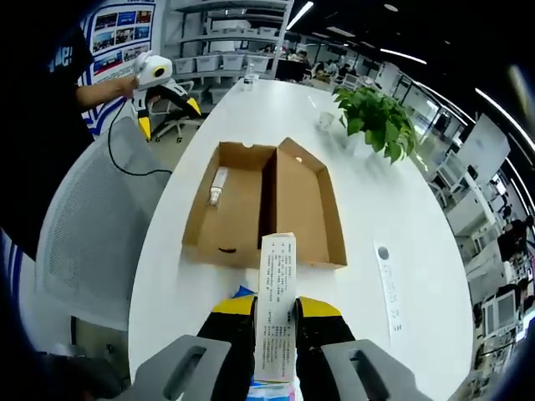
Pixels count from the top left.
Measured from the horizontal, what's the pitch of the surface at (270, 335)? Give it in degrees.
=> 21
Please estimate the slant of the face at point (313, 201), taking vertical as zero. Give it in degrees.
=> 59
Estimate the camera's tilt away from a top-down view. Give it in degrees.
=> 40
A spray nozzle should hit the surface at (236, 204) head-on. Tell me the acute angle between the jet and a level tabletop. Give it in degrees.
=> 89
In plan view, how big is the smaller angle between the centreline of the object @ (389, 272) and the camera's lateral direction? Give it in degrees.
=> 90
